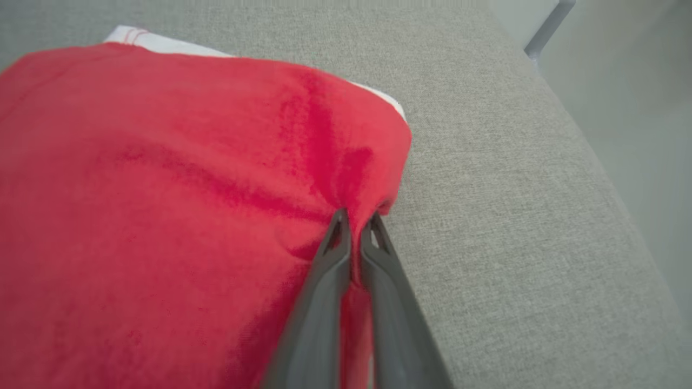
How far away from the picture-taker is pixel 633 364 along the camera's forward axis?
0.415 ft

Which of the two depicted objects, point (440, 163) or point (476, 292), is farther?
point (440, 163)

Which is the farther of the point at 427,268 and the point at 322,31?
the point at 322,31

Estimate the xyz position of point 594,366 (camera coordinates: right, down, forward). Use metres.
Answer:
(0.122, 0.086, 0.124)

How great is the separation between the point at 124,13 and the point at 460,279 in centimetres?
26.1

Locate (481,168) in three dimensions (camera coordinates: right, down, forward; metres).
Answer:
(0.083, -0.015, 0.163)

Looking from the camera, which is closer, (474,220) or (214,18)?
(474,220)

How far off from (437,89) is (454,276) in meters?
0.129

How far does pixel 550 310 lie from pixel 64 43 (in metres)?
0.308

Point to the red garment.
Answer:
(189, 205)

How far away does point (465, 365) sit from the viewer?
114mm

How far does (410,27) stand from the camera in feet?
0.719

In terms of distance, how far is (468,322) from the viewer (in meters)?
0.122

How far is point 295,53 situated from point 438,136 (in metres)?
0.108

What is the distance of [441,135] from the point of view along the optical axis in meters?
0.169

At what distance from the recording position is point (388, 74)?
0.185m

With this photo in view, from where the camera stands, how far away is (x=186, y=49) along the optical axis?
0.150 m

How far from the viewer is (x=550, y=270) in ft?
0.463
